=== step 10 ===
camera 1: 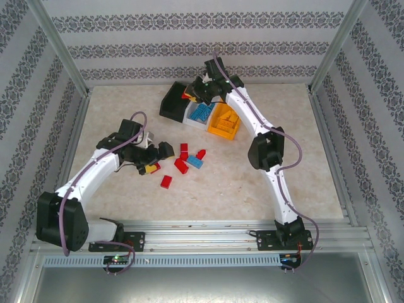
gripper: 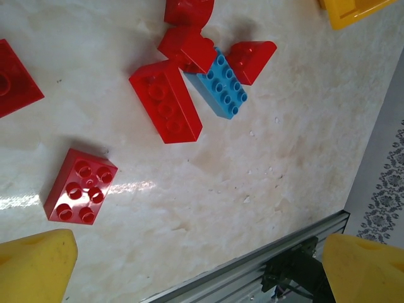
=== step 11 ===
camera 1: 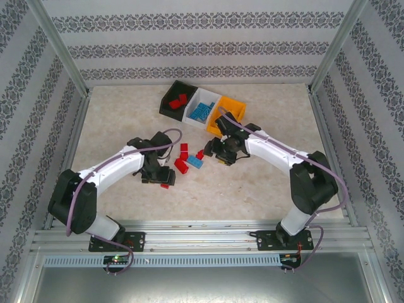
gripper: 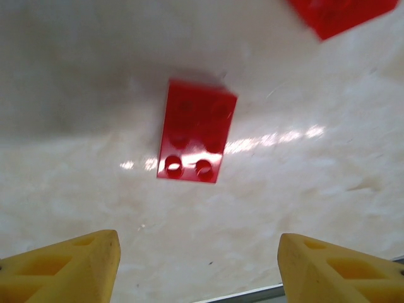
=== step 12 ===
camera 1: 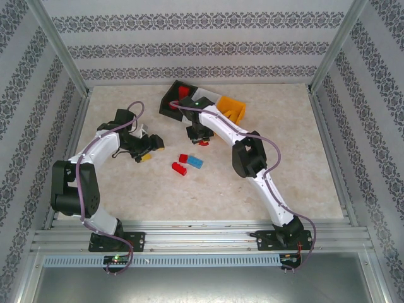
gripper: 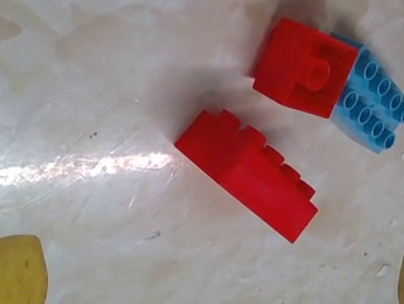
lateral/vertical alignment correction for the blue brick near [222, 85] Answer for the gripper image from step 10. 2 cm right, 3 cm up
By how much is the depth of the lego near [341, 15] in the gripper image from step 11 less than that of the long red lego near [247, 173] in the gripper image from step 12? 8 cm
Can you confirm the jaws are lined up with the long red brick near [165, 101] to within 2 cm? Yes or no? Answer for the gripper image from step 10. no
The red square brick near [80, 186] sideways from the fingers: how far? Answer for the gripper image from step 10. 8 cm left
